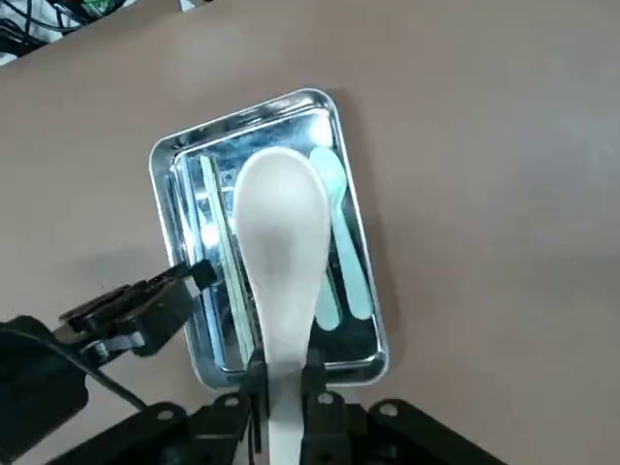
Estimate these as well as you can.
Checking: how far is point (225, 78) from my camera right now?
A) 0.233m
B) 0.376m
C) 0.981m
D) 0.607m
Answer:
B
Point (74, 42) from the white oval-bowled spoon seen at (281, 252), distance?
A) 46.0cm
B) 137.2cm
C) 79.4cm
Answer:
A
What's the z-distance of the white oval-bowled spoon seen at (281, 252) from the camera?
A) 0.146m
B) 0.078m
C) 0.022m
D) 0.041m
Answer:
A
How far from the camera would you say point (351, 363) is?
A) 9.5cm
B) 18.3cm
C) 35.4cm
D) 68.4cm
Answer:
C
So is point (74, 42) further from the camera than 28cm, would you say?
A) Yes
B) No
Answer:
A
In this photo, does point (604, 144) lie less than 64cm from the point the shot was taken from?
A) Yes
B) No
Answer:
A
